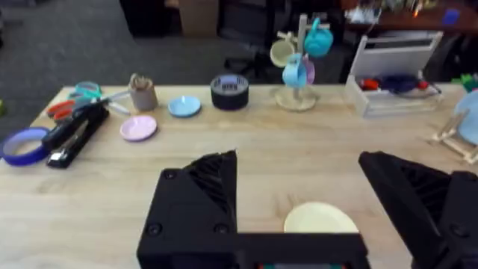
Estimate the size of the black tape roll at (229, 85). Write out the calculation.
Actual size ≈ 8.8 cm
Edge pixels: (211, 92), (248, 92)
Size in pixels = 248 − 211 = 37 px
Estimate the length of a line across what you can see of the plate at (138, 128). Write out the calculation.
Actual size ≈ 7.9 cm
Edge pixels: (120, 132), (156, 123)
Size in pixels = √((156 − 120)² + (132 − 123)²) = 37 px
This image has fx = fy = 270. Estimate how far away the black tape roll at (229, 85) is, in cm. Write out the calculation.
Distance from the camera = focal length × actual size / size in pixels = 270 × 8.8 / 37 = 64.2 cm
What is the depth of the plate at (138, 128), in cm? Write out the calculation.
Distance from the camera = focal length × actual size / size in pixels = 270 × 7.9 / 37 = 57.6 cm
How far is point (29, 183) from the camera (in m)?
0.511
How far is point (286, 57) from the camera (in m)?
0.616
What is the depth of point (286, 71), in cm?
59.2
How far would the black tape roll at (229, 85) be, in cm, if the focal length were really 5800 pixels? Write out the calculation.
Distance from the camera = focal length × actual size / size in pixels = 5800 × 8.8 / 37 = 1379.5 cm
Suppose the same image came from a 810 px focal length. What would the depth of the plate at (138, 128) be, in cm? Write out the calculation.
Distance from the camera = focal length × actual size / size in pixels = 810 × 7.9 / 37 = 172.9 cm
